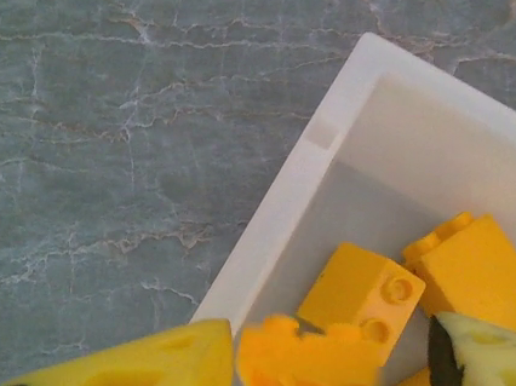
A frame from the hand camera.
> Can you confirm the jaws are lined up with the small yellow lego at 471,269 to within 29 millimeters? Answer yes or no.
No
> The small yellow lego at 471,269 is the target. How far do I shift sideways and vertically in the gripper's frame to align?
Right: 49 millimeters and down: 31 millimeters
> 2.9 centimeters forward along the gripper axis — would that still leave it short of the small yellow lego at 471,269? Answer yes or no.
Yes
